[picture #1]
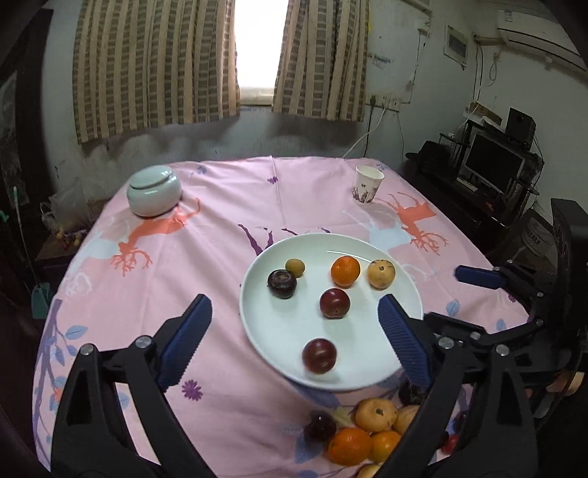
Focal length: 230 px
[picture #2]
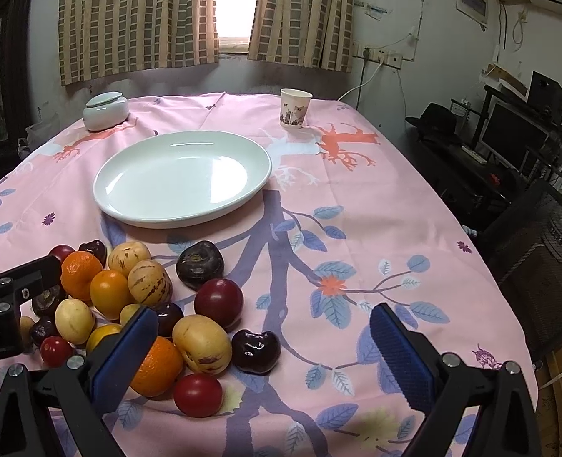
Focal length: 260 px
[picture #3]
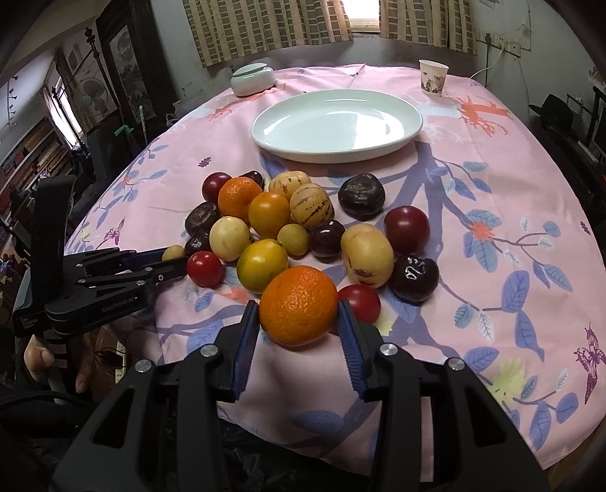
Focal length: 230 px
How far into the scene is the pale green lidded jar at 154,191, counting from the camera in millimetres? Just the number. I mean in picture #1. 412
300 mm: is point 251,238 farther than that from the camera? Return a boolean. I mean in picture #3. false
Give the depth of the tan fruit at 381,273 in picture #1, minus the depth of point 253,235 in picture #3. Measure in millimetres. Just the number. 101
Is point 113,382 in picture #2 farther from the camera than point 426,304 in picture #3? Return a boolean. false
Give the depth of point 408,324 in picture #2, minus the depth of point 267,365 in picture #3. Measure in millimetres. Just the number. 81
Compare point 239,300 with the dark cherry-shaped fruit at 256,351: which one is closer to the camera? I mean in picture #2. dark cherry-shaped fruit at 256,351
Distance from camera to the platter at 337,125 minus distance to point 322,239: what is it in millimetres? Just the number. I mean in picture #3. 150
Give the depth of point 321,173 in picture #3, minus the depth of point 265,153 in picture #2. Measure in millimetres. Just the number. -104
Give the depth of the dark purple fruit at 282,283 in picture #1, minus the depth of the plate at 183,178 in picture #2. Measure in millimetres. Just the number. -47
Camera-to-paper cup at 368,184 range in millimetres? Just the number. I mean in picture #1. 496
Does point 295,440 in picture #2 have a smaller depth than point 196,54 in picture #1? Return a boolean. true
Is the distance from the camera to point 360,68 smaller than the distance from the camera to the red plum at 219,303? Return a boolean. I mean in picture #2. false
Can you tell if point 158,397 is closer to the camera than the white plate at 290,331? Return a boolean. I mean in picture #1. true
